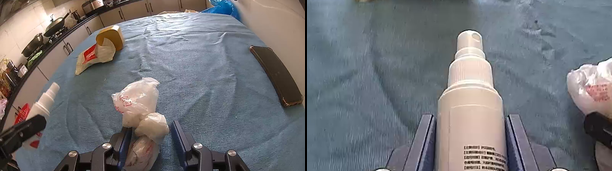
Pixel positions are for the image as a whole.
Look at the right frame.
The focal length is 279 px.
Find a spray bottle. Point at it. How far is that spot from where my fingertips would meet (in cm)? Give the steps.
Where the fingertips would meet: at (471, 123), depth: about 13.1 cm
Spray bottle: at (473, 134), depth: about 10.0 cm
Ahead = object depth - fingertip depth = 10.0 - 13.1 = -3.1 cm
Right of the fingertips: about 0.1 cm
Down from the fingertips: about -0.4 cm
Total distance = sqrt(ahead^2 + right^2 + down^2) = sqrt((-3.1)^2 + 0.1^2 + (-0.4)^2) = 3.1 cm
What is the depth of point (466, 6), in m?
0.276
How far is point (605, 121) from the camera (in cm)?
18.1
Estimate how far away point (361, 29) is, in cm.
22.4
